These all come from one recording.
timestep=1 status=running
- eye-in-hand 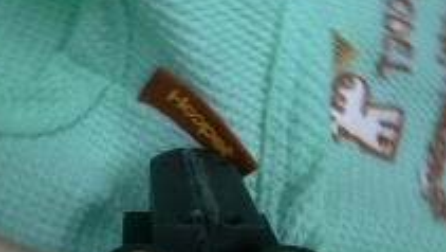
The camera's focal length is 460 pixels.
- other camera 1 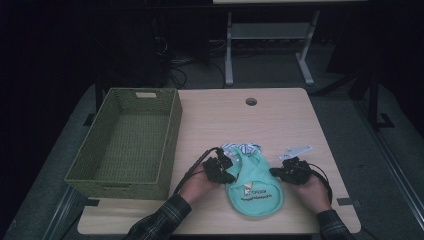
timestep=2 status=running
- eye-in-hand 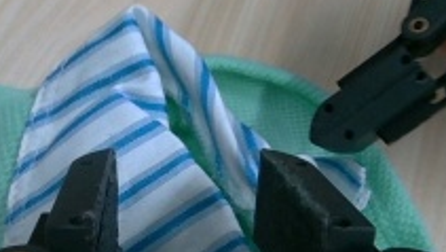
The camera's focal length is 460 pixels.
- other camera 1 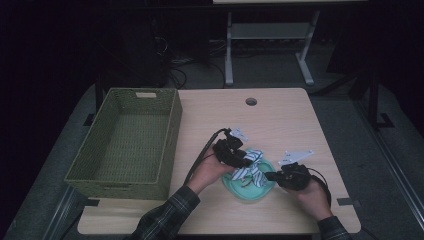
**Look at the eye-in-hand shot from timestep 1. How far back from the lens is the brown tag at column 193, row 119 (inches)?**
Around 3.9 inches.

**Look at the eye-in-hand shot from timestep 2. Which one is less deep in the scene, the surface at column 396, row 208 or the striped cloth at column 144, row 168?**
That would be the striped cloth at column 144, row 168.

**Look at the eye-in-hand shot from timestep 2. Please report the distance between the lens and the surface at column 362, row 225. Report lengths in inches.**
Estimated at 2.9 inches.

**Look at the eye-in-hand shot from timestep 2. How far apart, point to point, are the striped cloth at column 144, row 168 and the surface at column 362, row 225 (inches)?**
2.2 inches

